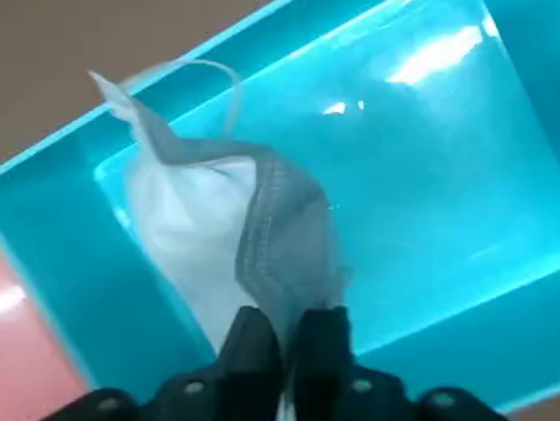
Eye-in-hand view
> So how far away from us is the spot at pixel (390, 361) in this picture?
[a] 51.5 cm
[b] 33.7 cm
b
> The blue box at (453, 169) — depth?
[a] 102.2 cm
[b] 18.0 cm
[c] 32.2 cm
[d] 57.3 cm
c
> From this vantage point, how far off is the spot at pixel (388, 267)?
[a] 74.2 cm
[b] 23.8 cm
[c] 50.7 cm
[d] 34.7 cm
d
